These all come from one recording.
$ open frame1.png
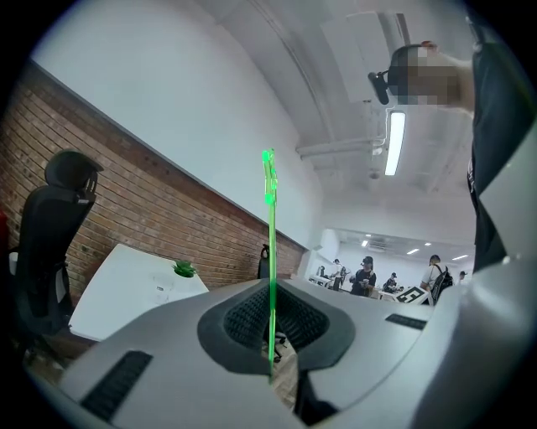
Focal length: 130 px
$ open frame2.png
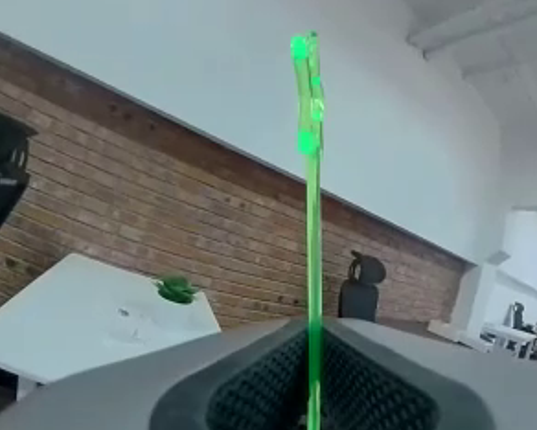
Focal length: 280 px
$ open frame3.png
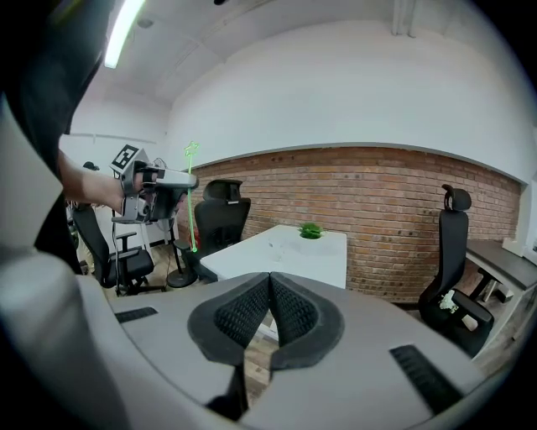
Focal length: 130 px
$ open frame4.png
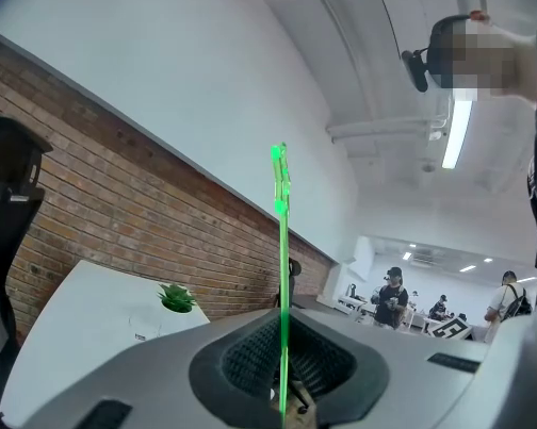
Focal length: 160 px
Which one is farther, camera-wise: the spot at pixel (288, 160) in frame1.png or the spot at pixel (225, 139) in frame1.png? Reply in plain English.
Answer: The spot at pixel (288, 160) in frame1.png is farther.
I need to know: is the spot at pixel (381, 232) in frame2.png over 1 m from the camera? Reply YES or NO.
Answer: YES
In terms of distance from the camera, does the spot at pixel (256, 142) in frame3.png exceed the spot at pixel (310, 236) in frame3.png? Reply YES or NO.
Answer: YES
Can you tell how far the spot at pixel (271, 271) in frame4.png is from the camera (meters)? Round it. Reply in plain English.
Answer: Approximately 1.6 m.
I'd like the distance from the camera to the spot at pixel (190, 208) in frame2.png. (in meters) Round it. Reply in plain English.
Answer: 1.3 m from the camera.
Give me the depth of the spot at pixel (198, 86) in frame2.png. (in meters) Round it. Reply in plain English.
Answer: Estimated at 1.1 m.
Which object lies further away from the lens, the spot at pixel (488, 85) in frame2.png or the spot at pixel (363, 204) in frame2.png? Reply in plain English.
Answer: The spot at pixel (488, 85) in frame2.png, by depth.
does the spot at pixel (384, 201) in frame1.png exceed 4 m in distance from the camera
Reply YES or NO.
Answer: NO
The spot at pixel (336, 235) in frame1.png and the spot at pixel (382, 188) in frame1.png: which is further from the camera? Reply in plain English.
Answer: Probably the spot at pixel (336, 235) in frame1.png.
